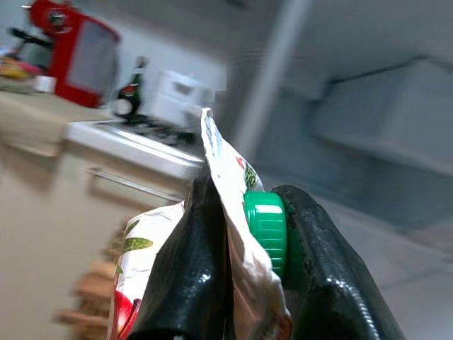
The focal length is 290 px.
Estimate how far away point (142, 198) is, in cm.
65.7
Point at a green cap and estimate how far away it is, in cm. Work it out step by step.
Pixel: (263, 207)
Opposite edges: (260, 192), (281, 278)
Apparent span = sqrt((281 - 260)^2 + (278 - 192)^2) = 89 px
True span: about 2.3 cm
Distance from the camera = focal length * true span / apparent span = 290 * 2.3 / 89 = 7.5 cm
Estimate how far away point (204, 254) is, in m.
0.060
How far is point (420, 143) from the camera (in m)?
0.331
